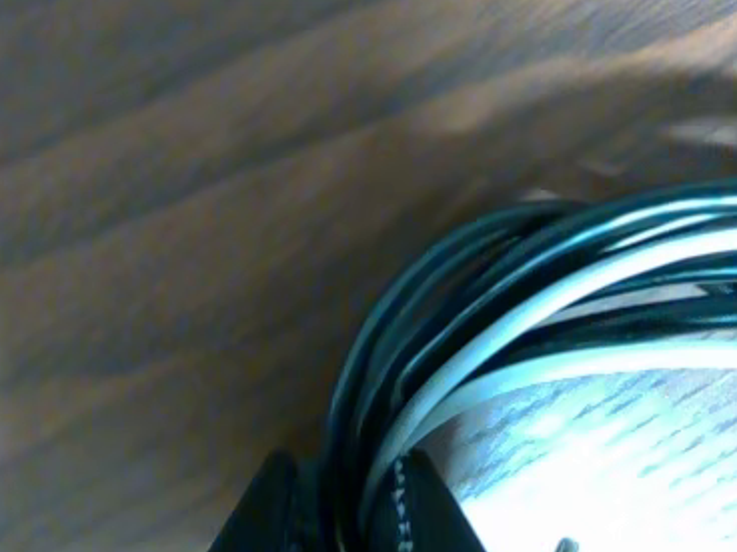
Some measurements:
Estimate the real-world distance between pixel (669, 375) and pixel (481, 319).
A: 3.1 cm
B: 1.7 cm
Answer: A
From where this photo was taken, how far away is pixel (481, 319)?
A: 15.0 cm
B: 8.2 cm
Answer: B
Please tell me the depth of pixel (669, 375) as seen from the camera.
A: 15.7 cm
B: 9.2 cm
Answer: B
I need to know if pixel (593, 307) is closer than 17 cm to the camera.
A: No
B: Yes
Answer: B
